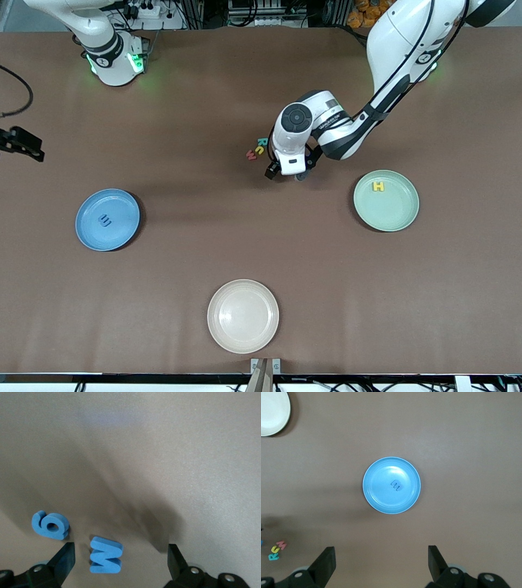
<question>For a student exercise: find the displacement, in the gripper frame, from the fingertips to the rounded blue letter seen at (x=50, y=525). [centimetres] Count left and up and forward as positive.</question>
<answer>+6.9, +3.0, -0.9</answer>
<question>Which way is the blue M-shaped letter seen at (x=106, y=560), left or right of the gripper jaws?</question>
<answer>left</answer>
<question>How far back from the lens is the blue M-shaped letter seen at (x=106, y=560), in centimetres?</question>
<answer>15.6</answer>
